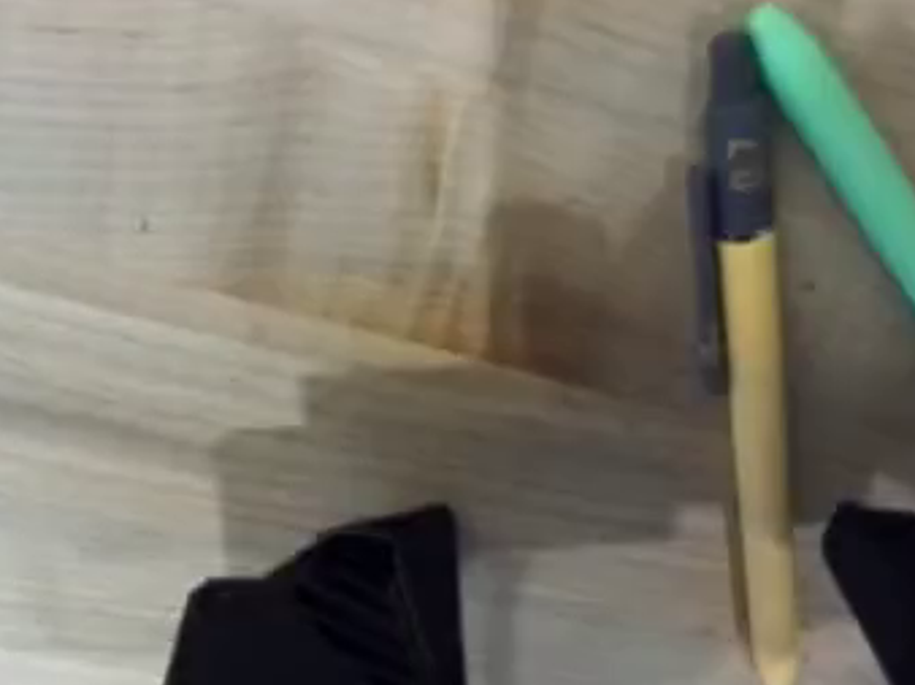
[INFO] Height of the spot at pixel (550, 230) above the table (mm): 0
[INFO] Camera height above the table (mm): 173
